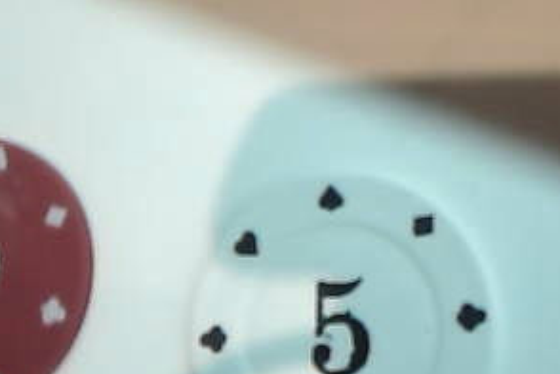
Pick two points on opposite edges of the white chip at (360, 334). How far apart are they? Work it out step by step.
Physical span ~ 3.8 cm
Opposite edges: (193, 343), (490, 328)
Span in the image = sqrt((490 - 193)**2 + (343 - 328)**2) = 297 px
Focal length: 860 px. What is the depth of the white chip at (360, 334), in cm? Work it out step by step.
Depth = focal length * physical span / span in the image = 860 * 3.8 / 297 = 11.0 cm
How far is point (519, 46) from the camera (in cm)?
11.1
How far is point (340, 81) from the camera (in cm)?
11.4
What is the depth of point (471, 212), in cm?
10.9
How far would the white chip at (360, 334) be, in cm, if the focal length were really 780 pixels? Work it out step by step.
Depth = focal length * physical span / span in the image = 780 * 3.8 / 297 = 10.0 cm
